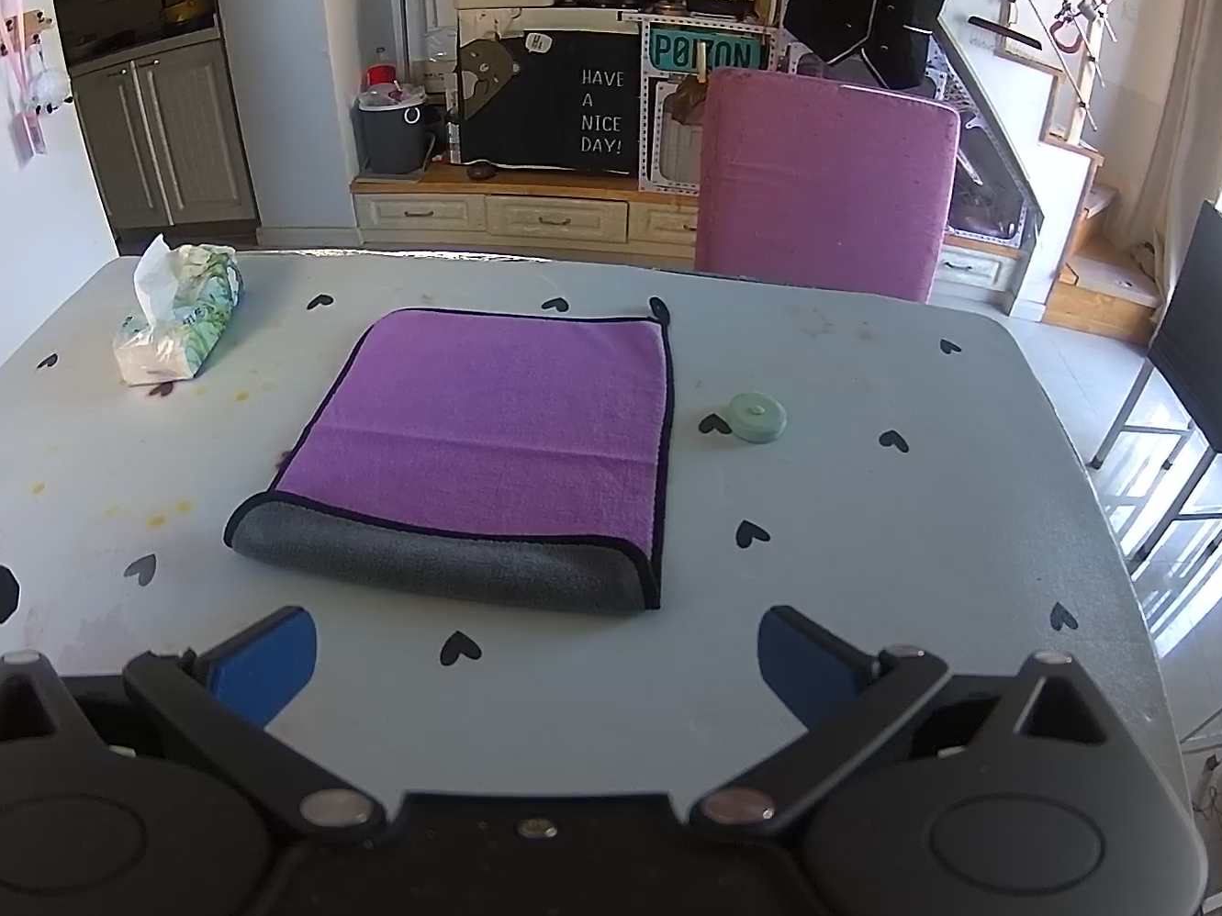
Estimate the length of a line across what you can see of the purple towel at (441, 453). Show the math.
Physical span ~ 29.0 cm
Endpoints: (298, 444), (665, 468)
Apparent span = sqrt((665 - 298)**2 + (468 - 444)**2) = 368 px
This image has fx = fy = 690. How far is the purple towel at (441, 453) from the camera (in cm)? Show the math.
Depth = focal length * physical span / apparent span = 690 * 29.0 / 368 = 54.4 cm
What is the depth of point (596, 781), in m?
0.335
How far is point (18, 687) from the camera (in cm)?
6.6
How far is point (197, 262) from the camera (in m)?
0.649
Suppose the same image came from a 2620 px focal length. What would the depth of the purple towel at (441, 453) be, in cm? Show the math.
Depth = focal length * physical span / apparent span = 2620 * 29.0 / 368 = 206.5 cm
